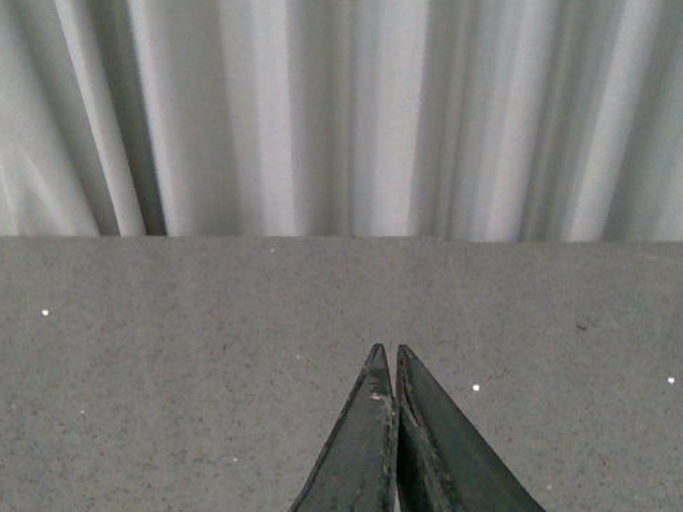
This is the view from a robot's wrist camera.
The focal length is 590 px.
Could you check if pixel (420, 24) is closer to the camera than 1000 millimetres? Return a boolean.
True
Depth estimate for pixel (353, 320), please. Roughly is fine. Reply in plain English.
Pixel (353, 320) sits 551 millimetres from the camera.
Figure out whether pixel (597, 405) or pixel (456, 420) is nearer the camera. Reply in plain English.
Of pixel (456, 420) and pixel (597, 405), the shallower in depth is pixel (456, 420).
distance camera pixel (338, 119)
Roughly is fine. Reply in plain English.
The estimated depth of pixel (338, 119) from the camera is 661 millimetres.
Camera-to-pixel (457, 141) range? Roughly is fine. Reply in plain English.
The depth at pixel (457, 141) is 667 millimetres.
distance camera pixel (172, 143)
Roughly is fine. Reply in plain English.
In camera coordinates, pixel (172, 143) has a depth of 632 millimetres.
